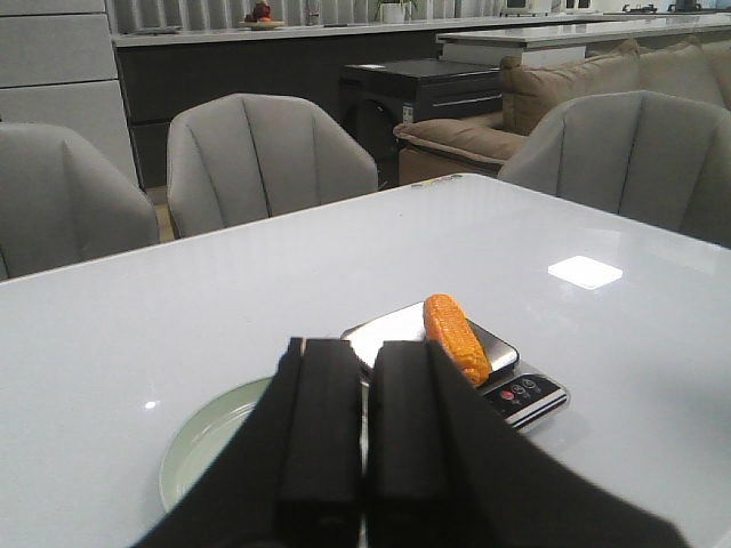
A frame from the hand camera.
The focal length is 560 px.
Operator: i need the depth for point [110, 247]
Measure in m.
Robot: Maybe 1.066 m.
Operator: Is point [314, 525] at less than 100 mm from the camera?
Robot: Yep
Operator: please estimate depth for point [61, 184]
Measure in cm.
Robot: 104.5 cm, roughly.
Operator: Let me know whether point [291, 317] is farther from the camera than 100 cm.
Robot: Nope
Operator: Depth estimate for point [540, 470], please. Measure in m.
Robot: The camera is 0.073 m from point [540, 470].
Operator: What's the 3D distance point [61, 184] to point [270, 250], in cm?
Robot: It comes to 46.7 cm.
